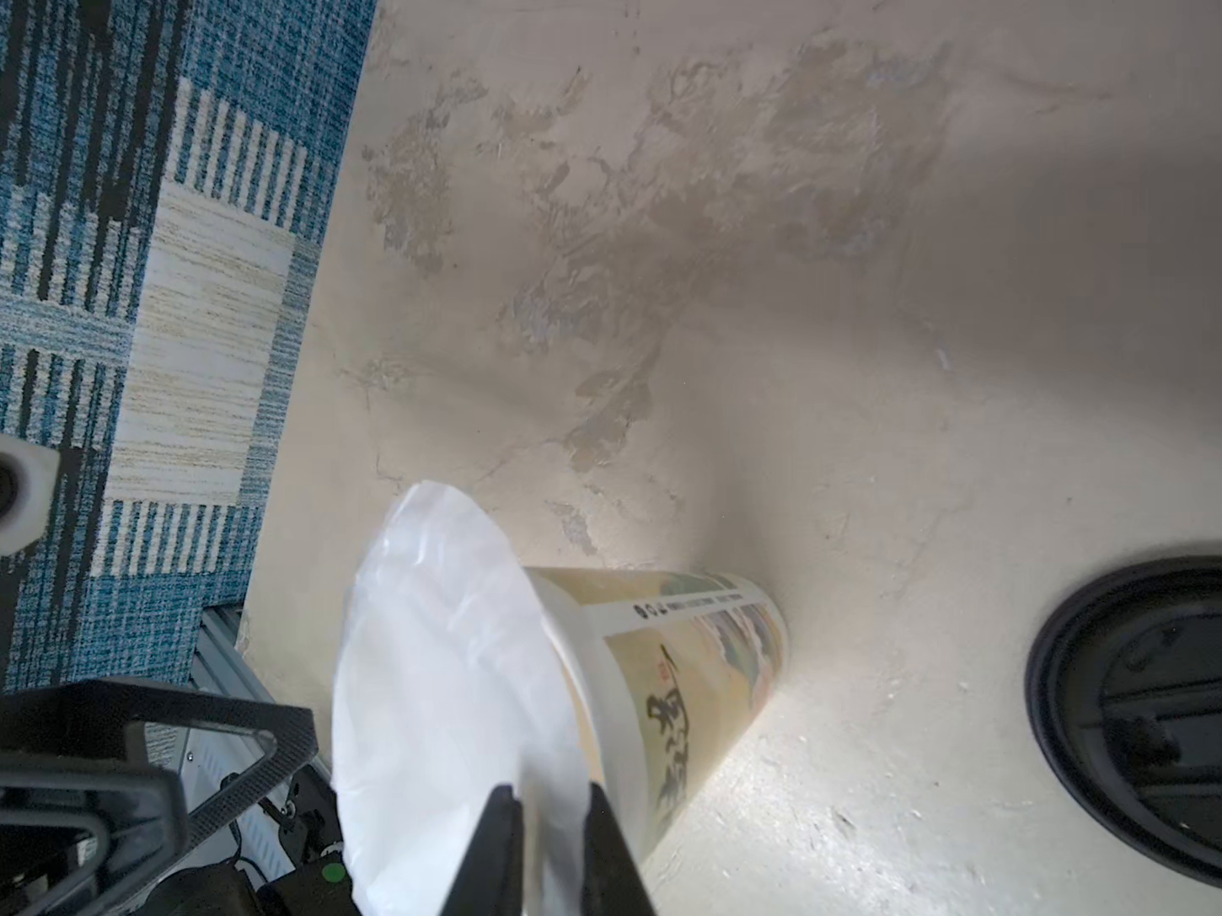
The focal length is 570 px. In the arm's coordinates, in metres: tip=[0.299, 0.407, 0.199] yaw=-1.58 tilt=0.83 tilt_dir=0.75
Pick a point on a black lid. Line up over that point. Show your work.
Black lid: pixel (1197, 661)
Where the gripper would land: (634, 773)
Error right in the image ≈ 0.108 m
Error up in the image ≈ 0.014 m
Image right, in the arm's axes = (cos(yaw), sin(yaw)) = (cos(-1.58), sin(-1.58)) = (-0.009, -1.000)
Image up, in the arm's axes = (-sin(yaw), cos(yaw)) = (1.000, -0.009)
Move = error right × image right + error up × image up = 0.108 × (-0.009, -1.000) + 0.014 × (1.000, -0.009) = (0.013, -0.108) m
Goal = tip + move = (0.299, 0.407) + (0.013, -0.108) = (0.312, 0.299) m
Distance to move = √(0.013² + (-0.108)²) = 0.109 m
Lined up before the move (within 0.02 m)? 0.109 ≥ 0.02, so no
